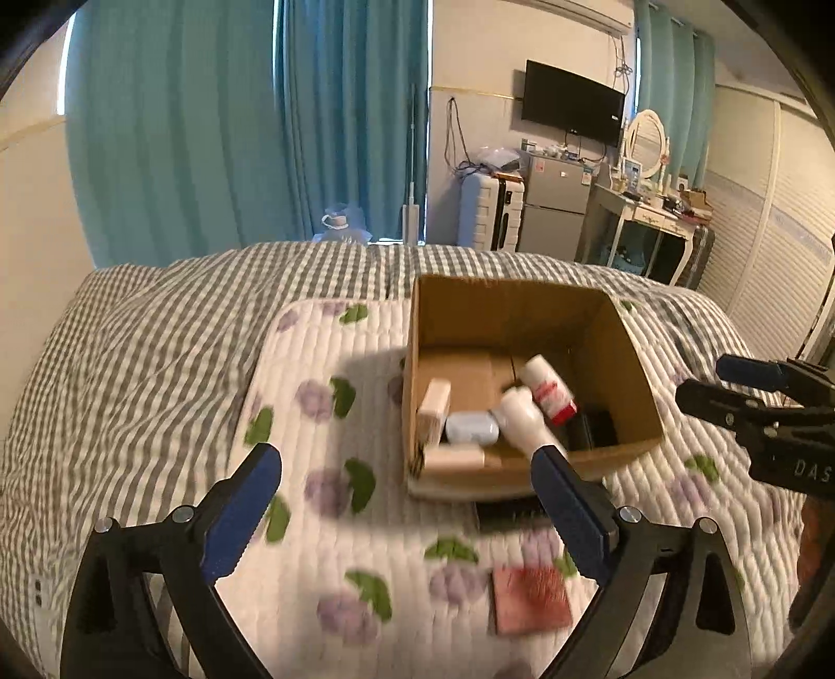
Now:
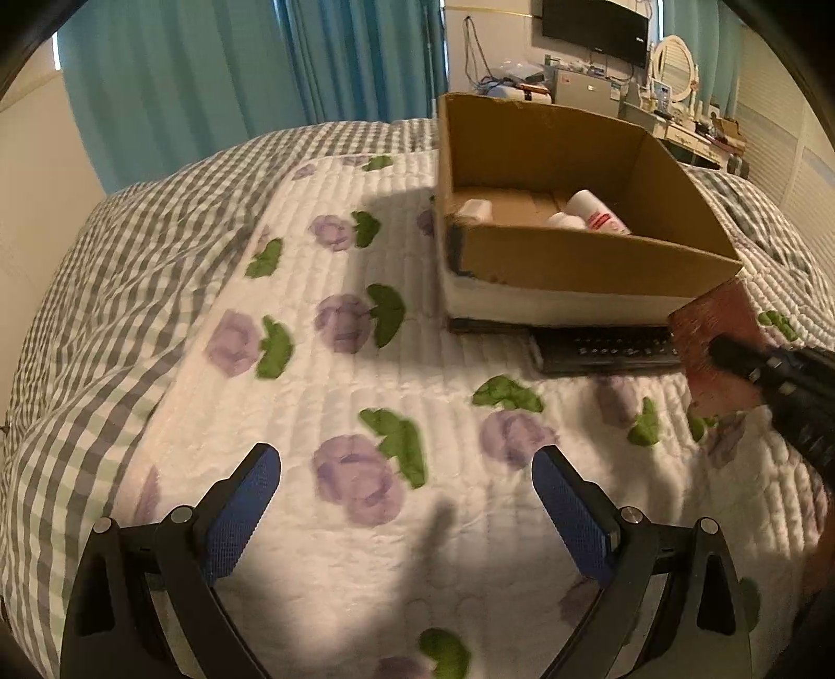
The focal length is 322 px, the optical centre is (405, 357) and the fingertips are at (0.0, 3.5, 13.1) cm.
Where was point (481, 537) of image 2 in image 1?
[428, 650]
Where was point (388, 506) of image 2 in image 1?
[367, 637]
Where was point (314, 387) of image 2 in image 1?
[308, 548]
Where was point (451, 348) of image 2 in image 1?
[410, 512]
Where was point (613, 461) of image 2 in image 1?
[530, 598]
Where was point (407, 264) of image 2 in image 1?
[377, 438]
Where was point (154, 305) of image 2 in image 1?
[171, 469]
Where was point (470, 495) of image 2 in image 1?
[421, 625]
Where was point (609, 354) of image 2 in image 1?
[535, 517]
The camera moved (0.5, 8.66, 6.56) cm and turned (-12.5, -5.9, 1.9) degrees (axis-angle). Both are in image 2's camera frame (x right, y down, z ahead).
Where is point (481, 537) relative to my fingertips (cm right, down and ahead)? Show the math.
In image 1: (428, 650)
Lens distortion: too large to triangulate
Depth ≈ 14.0 cm
Right of the camera ≈ 3.8 cm
Down from the camera ≈ 9.0 cm
From the fingertips = (right, down, depth) − fingertips = (3.8, 9.0, 14.0) − (0.0, 3.5, 13.1) = (3.8, 5.5, 0.9) cm
Is that point where the fingertips would close? no
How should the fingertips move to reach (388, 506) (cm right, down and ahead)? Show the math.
In image 1: (367, 637)
Lens distortion: too large to triangulate
Depth ≈ 14.0 cm
Right of the camera ≈ -0.8 cm
Down from the camera ≈ 7.0 cm
From the fingertips = (right, down, depth) − fingertips = (-0.8, 7.0, 14.0) − (0.0, 3.5, 13.1) = (-0.8, 3.5, 0.9) cm
Is that point where the fingertips would close? no
